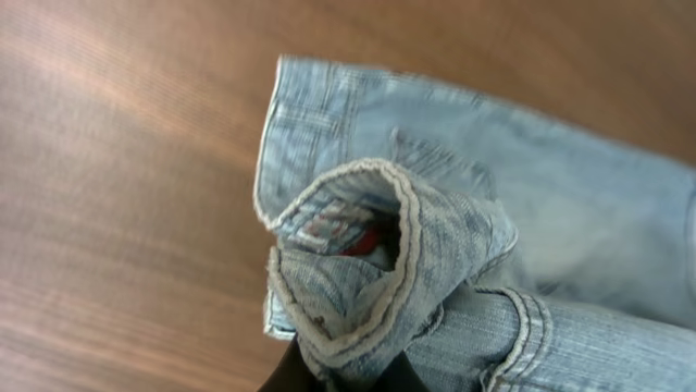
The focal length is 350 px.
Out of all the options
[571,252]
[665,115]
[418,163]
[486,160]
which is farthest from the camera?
[665,115]

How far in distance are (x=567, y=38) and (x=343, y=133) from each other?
0.28 m

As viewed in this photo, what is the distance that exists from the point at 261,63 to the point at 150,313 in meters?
0.19

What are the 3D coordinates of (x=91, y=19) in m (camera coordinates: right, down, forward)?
(-0.170, -0.118, 0.231)

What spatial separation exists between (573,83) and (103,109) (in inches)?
17.10

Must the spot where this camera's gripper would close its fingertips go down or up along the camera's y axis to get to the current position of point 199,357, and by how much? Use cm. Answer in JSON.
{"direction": "down", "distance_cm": 7.6}

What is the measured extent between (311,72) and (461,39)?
0.15 m

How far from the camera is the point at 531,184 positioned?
0.35m

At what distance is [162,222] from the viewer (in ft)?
0.78

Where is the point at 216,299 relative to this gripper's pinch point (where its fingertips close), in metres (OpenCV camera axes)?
(-0.091, 0.038, 0.151)

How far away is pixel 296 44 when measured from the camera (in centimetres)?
27.7

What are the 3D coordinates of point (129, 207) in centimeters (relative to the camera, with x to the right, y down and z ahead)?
(-14.5, 0.7, 23.2)

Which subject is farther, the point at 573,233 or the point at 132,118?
the point at 573,233

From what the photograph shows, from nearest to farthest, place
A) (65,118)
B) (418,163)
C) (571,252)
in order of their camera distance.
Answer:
1. (65,118)
2. (418,163)
3. (571,252)

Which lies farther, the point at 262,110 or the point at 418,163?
the point at 418,163

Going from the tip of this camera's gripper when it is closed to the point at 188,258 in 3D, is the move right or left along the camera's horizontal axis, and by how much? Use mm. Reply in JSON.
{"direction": "left", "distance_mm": 109}

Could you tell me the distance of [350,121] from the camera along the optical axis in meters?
0.29

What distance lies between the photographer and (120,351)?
0.739 ft

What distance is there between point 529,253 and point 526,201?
0.05 meters

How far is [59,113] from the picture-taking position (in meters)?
0.22

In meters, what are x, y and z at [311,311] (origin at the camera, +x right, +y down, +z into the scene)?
(-0.009, 0.028, 0.085)

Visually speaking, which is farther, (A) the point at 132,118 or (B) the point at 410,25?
(B) the point at 410,25

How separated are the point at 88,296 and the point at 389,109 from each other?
10.03 inches

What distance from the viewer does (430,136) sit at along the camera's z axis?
1.028 ft

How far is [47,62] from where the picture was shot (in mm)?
222

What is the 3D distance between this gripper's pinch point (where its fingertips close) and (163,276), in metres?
0.19

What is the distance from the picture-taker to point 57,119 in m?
0.22
